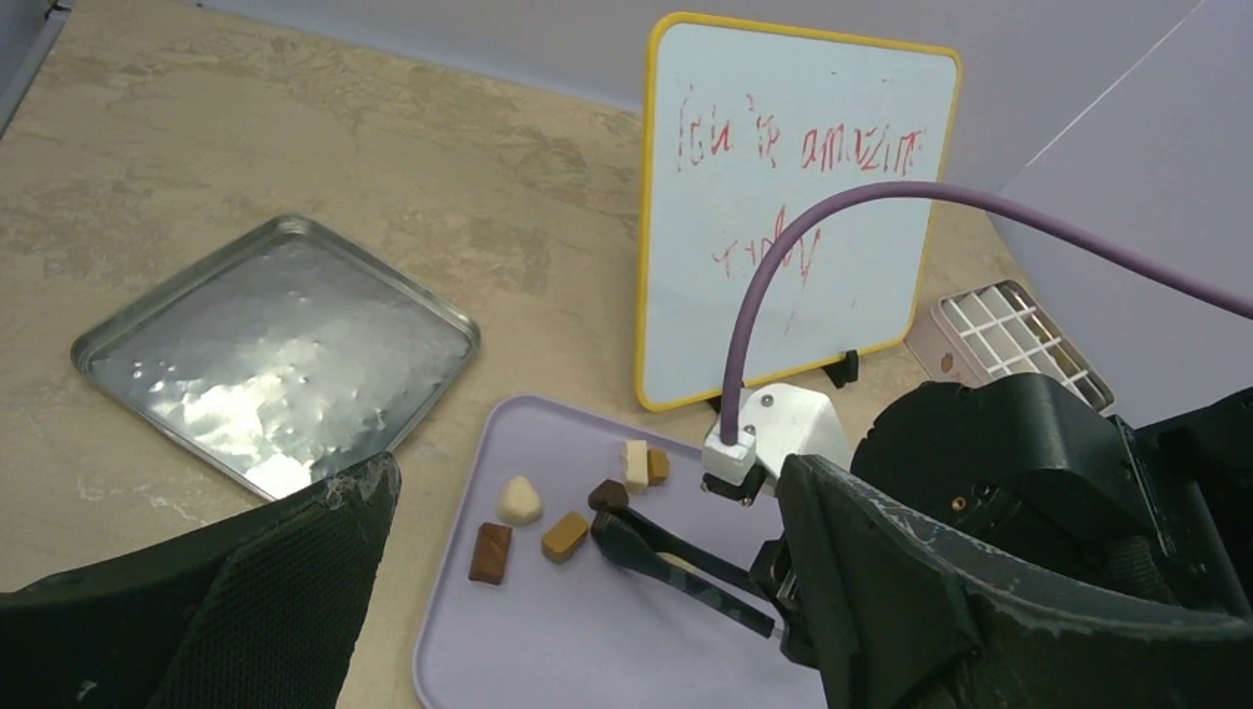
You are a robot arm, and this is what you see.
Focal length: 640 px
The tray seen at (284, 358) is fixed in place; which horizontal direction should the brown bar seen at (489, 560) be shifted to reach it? left
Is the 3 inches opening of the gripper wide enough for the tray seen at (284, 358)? no
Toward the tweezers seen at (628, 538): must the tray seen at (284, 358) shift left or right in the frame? right
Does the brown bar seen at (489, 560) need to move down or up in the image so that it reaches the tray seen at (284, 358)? up
